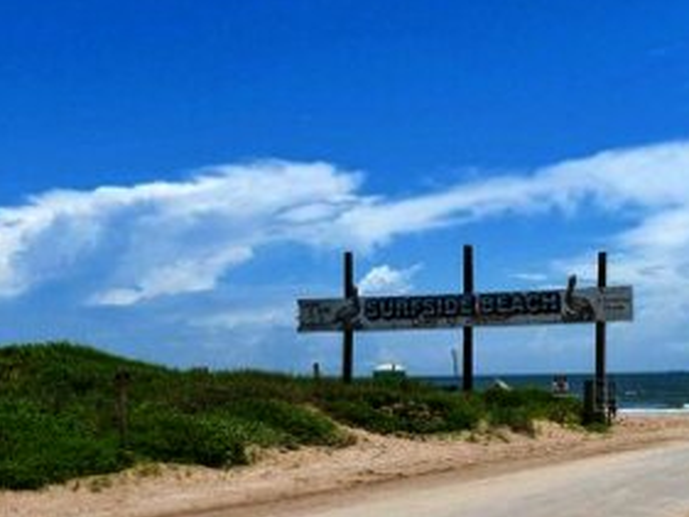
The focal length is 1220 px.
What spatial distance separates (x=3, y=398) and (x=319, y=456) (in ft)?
25.1

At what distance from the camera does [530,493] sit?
19537 mm

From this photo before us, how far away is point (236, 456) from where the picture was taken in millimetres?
23957

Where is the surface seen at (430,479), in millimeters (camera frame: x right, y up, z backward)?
(1656, -4269, -23099)

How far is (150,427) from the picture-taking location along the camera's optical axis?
2454cm

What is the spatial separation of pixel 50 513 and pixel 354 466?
8589 mm

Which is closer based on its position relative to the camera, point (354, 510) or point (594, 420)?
point (354, 510)

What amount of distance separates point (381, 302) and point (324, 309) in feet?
7.25

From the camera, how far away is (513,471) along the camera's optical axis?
79.4ft

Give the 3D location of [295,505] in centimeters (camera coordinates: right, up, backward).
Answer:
(-76, -387, -1872)

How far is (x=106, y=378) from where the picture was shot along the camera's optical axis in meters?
33.5

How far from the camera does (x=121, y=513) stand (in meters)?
17.5

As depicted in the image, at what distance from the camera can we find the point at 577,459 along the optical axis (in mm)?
26913

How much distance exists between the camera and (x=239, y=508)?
18.4 meters

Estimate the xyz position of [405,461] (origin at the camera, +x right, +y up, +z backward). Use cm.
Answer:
(134, -447, -2624)

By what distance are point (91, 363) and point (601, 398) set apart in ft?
56.7

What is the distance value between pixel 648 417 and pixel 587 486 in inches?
1138

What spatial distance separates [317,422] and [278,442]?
277cm

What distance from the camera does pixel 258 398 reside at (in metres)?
30.8
